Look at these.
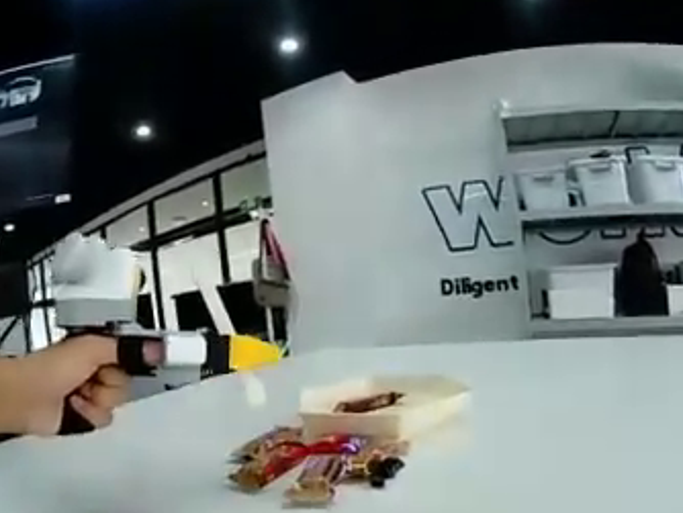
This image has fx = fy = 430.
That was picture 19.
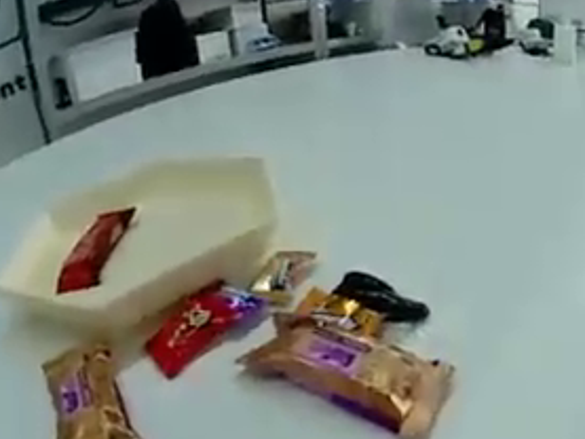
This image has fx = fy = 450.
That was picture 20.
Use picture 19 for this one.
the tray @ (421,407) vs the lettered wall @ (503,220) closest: the tray
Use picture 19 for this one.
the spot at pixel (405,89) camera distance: 2.9m
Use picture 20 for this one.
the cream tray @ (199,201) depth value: 0.4m
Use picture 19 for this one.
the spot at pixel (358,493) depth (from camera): 0.3m
